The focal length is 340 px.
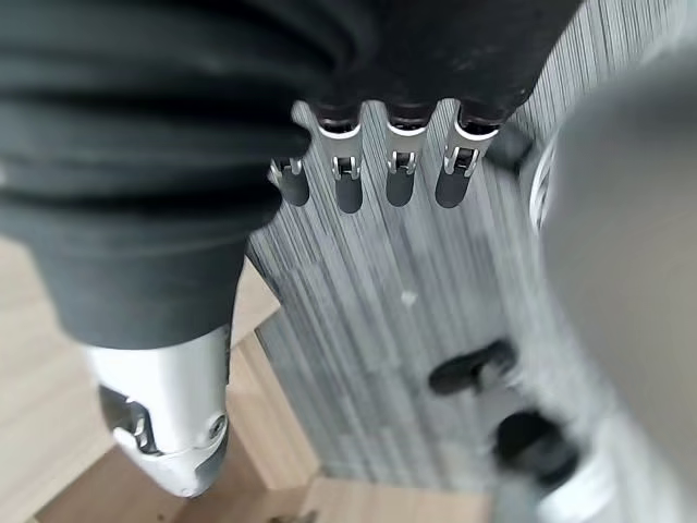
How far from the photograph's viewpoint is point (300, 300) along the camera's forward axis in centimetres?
79.2

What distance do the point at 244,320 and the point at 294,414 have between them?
328mm

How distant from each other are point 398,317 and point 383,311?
3.3cm

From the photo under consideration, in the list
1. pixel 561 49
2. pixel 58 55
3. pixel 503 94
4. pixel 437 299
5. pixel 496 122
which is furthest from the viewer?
pixel 437 299

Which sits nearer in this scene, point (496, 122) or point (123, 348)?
point (123, 348)

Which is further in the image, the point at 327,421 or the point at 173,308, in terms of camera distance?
the point at 327,421

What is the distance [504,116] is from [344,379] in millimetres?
774

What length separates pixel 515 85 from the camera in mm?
83

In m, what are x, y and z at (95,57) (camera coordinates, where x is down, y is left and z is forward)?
(-0.028, 0.031, 0.044)

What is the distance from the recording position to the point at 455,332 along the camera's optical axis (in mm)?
706

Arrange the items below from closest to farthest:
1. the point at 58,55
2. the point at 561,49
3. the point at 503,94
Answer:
the point at 58,55 < the point at 503,94 < the point at 561,49

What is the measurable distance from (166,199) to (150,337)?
1.02 inches

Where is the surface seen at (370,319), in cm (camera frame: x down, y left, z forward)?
(9.6, -8.8, 76.0)

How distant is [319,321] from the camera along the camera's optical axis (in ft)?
2.615

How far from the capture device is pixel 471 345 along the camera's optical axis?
70.4cm

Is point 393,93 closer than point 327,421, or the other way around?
point 393,93

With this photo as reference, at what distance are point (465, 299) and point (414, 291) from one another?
10.0 centimetres

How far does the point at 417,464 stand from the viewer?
2.774ft

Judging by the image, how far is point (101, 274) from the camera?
0.054 m

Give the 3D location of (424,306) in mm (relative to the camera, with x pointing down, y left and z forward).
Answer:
(63, -193, 709)

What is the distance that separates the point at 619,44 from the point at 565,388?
0.583 metres

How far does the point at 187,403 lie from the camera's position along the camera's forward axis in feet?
0.236

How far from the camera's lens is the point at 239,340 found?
2.307 ft
